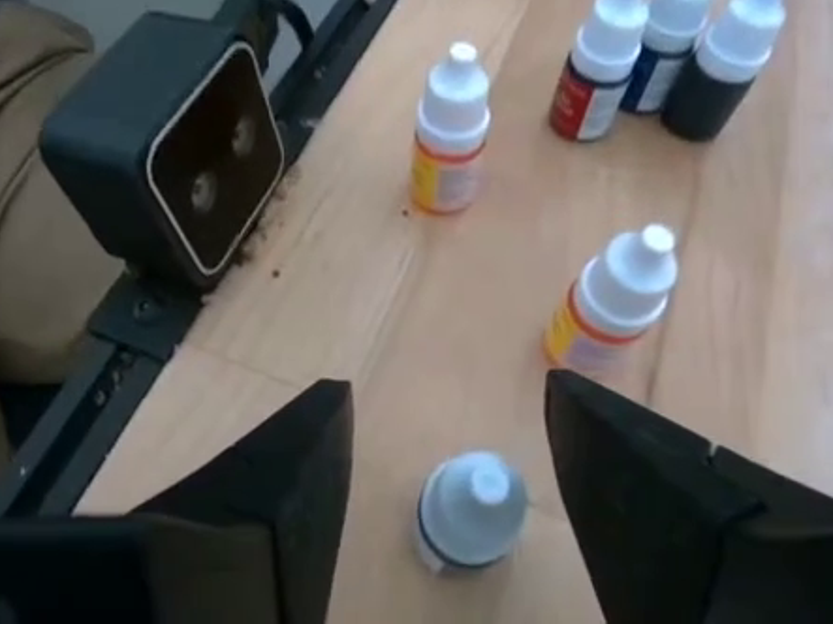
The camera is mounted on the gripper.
Is the end effector positioned to the left of the white cap at (612, 29)?
yes
From the small white-capped bottle at (617, 297), is the gripper toward the left or right edge of the image?
left
Down or up — which way should the gripper shift in the frame to retreat from the white cap at (612, 29)?
down
in the photo, does the white cap at (612, 29) have to go down or up to get to the small white-capped bottle at (617, 297)?
down
Left or right: which way does the tiny white-capped bottle at (454, 106) travel to reach the small white-capped bottle at (617, 297) in this shot?
right
In the image, going from the tiny white-capped bottle at (454, 106) to the small white-capped bottle at (617, 297), is the direction up or down?
down
